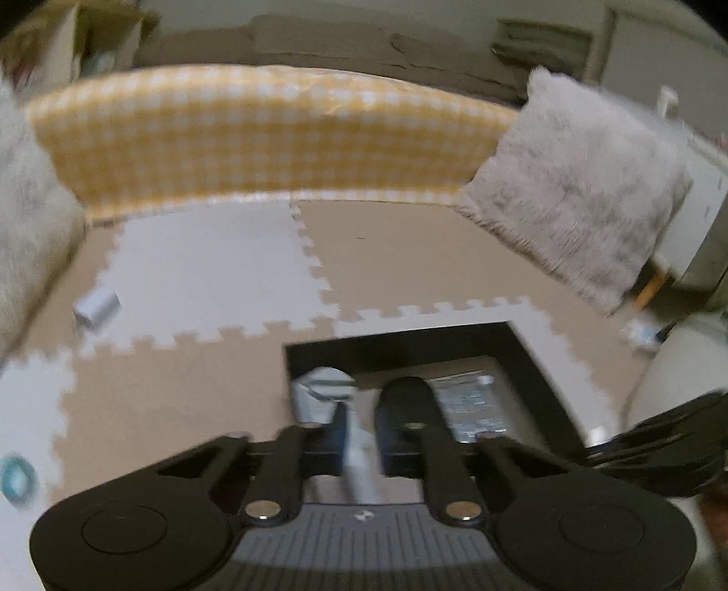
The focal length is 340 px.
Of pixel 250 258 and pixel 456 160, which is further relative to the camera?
pixel 456 160

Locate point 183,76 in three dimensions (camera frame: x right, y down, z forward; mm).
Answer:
(-248, -353, 318)

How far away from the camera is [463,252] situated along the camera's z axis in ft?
1.66

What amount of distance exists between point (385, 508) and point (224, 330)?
11.54 inches

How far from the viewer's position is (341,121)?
436 mm

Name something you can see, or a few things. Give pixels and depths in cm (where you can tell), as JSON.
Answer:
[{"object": "teal ring", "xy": [17, 478]}, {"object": "yellow checked panel", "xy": [255, 137], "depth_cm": 42.2}]

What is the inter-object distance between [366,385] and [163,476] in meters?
0.23

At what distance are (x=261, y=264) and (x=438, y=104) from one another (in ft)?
1.28

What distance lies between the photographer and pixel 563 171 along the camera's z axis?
0.44 m

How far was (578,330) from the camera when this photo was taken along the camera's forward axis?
1.377ft

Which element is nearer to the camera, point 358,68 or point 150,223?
point 150,223

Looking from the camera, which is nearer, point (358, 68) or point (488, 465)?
point (488, 465)

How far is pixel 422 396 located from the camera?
0.26 metres

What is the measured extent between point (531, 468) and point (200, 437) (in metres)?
0.24

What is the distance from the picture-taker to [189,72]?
32.2 centimetres

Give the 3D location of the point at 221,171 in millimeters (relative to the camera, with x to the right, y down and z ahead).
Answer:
(-221, -251, 456)

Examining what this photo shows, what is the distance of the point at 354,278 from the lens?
1.338 feet

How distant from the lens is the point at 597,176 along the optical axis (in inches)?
15.88
